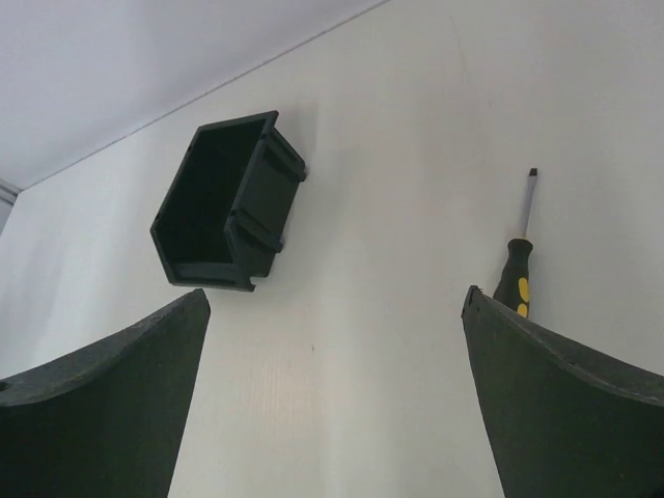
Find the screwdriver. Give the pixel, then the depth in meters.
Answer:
[522,249], 0.320 meters

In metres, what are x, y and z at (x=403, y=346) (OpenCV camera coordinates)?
(0.055, 0.075, 0.343)

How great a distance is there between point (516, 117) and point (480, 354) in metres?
0.311

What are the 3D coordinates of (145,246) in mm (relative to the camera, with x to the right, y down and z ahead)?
(-238, -3, 574)

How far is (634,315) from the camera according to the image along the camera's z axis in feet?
0.900

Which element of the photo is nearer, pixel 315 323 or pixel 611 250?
pixel 611 250

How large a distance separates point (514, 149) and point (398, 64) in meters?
0.183

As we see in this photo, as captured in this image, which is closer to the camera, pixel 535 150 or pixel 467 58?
pixel 535 150

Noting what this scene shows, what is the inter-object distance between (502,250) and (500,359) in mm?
240

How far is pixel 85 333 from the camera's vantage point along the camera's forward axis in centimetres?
57.1

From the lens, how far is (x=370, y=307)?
0.372 metres

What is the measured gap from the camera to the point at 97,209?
683 millimetres

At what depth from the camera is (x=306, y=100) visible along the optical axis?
0.538m

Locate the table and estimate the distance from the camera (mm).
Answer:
(384,342), 353 mm

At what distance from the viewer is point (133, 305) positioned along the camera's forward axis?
534 millimetres

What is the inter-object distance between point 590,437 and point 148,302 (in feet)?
1.696

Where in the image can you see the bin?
(223, 202)

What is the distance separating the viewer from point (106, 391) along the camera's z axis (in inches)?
3.32

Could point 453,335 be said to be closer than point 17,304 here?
Yes

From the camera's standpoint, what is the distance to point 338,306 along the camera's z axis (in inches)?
15.29
